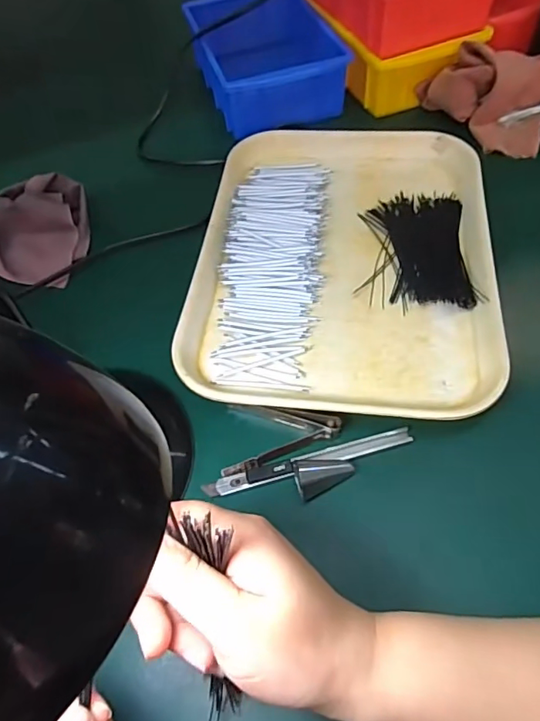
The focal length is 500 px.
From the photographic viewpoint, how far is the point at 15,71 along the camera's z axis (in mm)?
718

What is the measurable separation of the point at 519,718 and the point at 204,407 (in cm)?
23.7

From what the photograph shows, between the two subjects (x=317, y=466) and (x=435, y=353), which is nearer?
(x=317, y=466)

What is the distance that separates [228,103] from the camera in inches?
19.48

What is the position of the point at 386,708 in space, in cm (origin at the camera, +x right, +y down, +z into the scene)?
(4.4, 13.2, 19.1)

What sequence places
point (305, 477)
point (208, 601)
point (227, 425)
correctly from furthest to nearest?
1. point (227, 425)
2. point (305, 477)
3. point (208, 601)

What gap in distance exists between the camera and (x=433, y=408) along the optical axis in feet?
1.087

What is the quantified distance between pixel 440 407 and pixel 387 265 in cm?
13.4

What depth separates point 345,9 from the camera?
50.7 centimetres

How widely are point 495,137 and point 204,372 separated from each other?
377 millimetres

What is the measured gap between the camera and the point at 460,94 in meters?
0.482

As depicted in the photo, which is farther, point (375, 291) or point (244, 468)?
point (375, 291)

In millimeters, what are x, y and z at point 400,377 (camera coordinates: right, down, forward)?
(91, 12, 349)

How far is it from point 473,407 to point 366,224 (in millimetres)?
192

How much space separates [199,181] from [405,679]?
19.08 inches

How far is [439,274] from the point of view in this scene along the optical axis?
39.5 centimetres

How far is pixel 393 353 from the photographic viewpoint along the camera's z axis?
36.2 centimetres

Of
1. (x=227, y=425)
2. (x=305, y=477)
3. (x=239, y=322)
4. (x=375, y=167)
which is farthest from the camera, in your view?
(x=375, y=167)

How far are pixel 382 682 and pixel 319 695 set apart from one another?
0.084ft

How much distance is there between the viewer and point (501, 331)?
1.125ft

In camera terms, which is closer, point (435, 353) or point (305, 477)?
point (305, 477)

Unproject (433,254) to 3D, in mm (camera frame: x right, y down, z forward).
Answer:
(133, -86, 408)

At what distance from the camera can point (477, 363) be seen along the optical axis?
34.9cm
